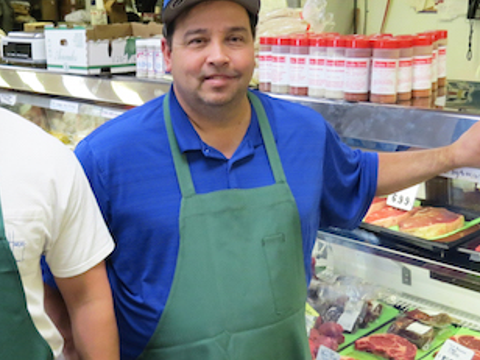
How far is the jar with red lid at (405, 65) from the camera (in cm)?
199.8
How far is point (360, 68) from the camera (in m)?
2.047
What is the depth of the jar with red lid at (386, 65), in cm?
199.2
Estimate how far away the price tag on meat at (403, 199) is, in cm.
251.0
